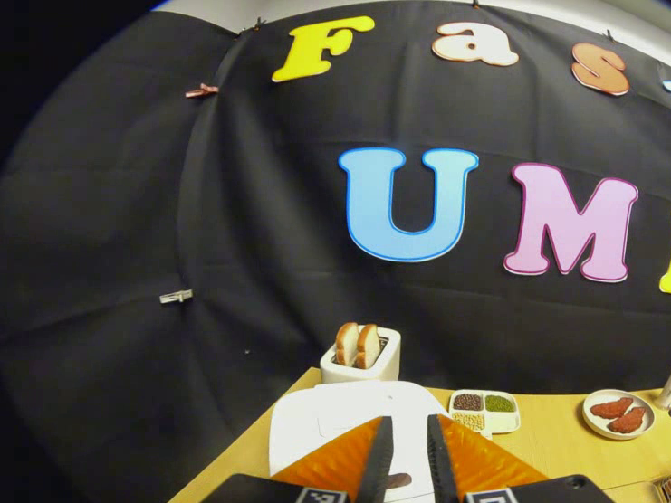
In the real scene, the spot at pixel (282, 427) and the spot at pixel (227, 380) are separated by 613 mm, point to point.
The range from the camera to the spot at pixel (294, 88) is 734 mm.
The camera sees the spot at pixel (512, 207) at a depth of 570 mm.
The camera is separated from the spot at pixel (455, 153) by 608 mm.
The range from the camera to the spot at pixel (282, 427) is 301 mm.
